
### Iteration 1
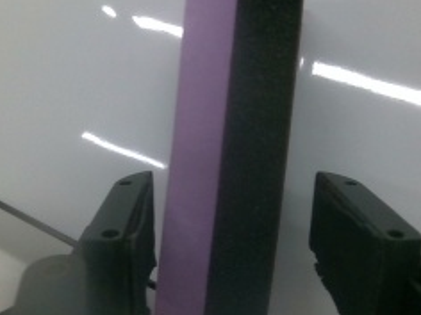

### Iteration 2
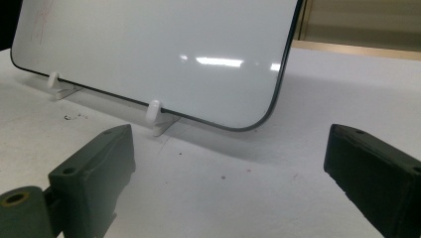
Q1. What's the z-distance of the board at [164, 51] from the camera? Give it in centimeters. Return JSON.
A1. {"result_cm": 20.7}

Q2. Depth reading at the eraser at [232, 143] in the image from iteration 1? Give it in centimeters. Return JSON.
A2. {"result_cm": 8.3}

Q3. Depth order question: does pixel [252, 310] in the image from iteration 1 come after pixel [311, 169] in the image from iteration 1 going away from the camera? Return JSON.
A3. {"result": false}

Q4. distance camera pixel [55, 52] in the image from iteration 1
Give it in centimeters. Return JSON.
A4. {"result_cm": 15.5}

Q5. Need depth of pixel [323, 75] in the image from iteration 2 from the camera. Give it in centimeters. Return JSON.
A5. {"result_cm": 29.2}

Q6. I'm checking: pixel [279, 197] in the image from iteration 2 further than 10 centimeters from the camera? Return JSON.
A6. {"result": true}

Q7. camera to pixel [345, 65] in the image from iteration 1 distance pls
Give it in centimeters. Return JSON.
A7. {"result_cm": 13.2}

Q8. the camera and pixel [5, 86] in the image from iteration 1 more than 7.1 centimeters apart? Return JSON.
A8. {"result": true}

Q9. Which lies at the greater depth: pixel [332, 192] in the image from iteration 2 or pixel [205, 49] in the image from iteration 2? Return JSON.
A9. {"result": "pixel [205, 49] in the image from iteration 2"}

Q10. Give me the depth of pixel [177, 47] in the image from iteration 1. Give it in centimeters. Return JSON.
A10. {"result_cm": 14.4}

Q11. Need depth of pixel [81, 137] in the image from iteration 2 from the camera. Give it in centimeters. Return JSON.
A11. {"result_cm": 22.2}

